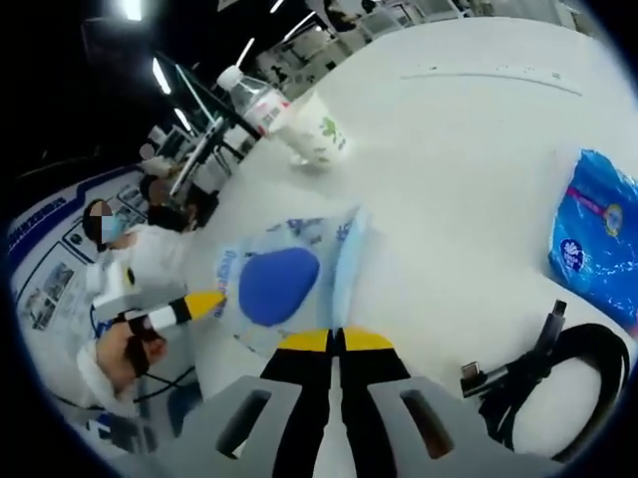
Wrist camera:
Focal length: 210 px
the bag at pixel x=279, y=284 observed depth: 16.9 cm
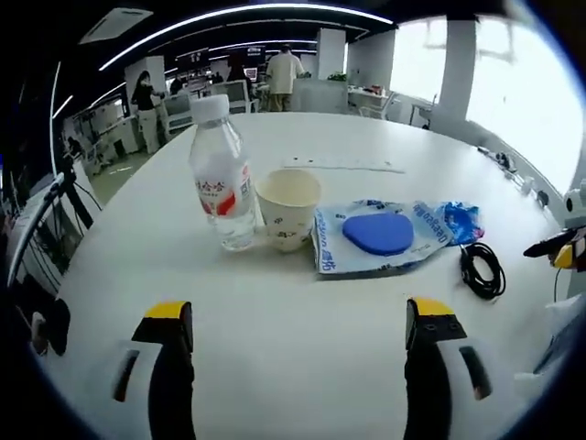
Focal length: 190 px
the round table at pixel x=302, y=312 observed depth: 17.9 cm
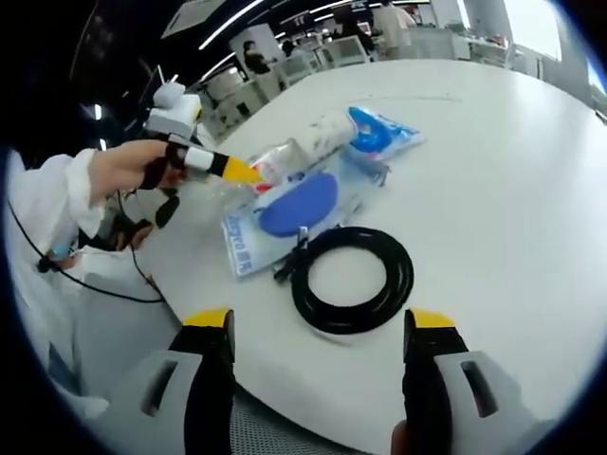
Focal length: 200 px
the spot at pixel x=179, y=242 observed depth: 33.9 cm
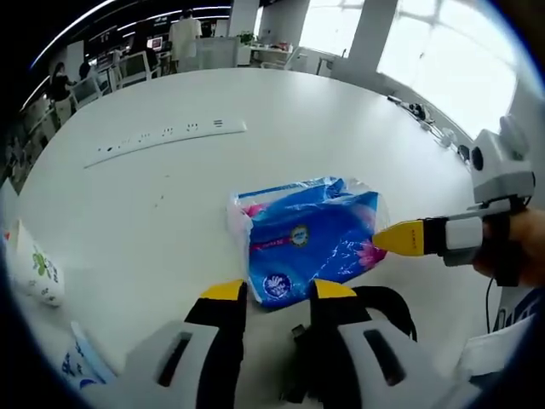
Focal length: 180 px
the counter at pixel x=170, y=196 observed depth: 16.1 cm
